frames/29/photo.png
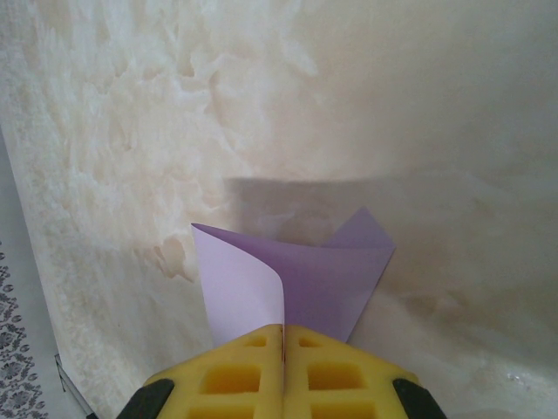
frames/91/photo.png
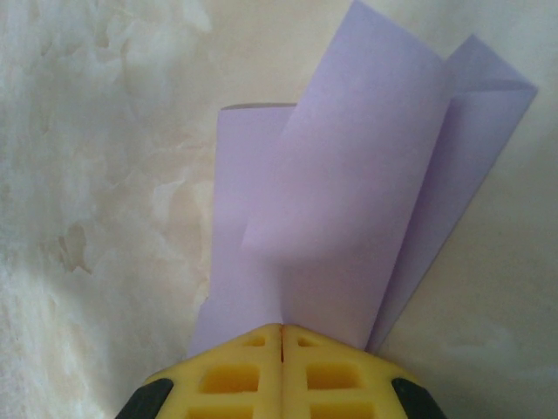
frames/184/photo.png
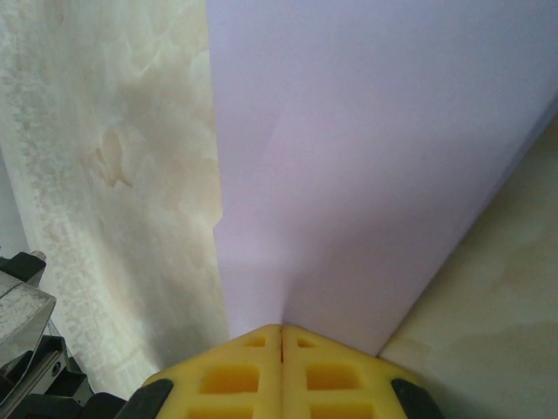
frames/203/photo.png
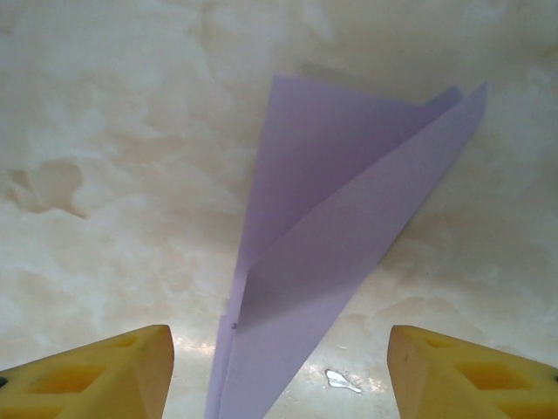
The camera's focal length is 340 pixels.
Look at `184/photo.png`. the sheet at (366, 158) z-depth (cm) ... 7
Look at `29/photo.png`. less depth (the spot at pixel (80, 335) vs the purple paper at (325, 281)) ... purple paper at (325, 281)
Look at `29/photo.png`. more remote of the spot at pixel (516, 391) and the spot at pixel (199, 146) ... spot at pixel (199, 146)
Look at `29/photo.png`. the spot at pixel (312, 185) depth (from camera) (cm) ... 12
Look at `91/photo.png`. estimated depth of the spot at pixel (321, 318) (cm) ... 9
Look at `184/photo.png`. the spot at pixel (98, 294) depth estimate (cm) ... 26
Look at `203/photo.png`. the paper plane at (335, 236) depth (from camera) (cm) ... 14
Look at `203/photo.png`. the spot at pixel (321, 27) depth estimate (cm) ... 14
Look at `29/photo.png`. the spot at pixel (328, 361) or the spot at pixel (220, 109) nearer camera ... spot at pixel (328, 361)
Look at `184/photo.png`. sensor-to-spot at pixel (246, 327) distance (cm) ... 11
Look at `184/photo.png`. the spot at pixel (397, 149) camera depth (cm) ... 6
